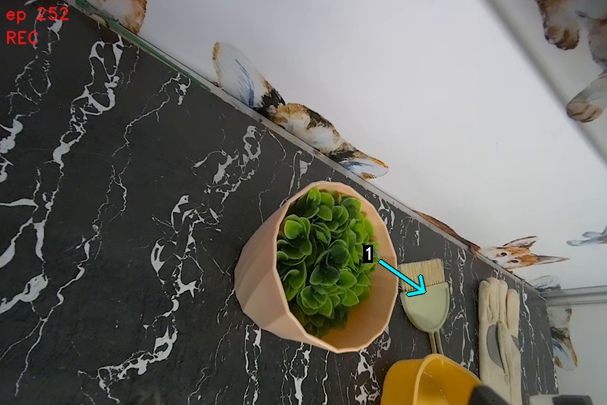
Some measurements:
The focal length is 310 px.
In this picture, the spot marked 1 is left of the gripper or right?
right

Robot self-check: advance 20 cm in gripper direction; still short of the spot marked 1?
yes

